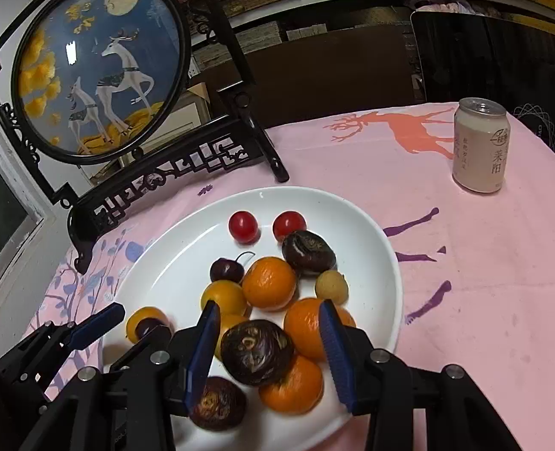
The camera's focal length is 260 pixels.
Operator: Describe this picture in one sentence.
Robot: A black gripper reaches over a white dish of assorted fruit on a pink patterned tablecloth, with a drink can and a round decorative picture in a black metal frame nearby.
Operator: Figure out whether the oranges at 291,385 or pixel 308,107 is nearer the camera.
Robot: oranges at 291,385
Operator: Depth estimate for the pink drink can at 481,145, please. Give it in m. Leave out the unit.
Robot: 0.18
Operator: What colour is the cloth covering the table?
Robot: The tablecloth is pink.
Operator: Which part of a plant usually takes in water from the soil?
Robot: The roots
